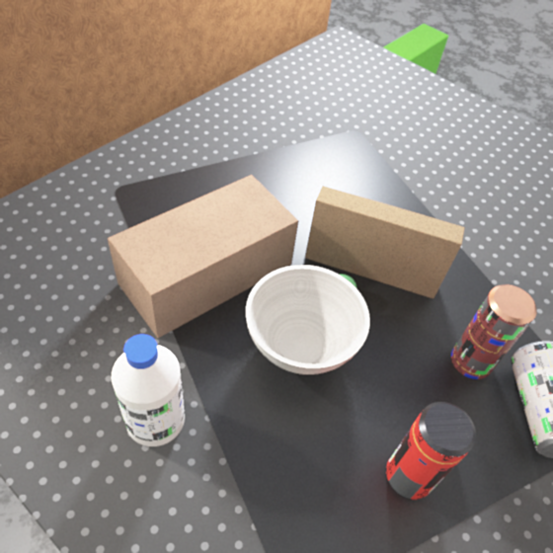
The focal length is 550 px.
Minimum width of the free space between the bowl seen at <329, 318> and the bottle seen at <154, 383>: 9.3 centimetres
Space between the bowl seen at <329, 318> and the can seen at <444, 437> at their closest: 10.0 centimetres
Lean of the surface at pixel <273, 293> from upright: 24 deg
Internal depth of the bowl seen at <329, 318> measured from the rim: 7.2 centimetres
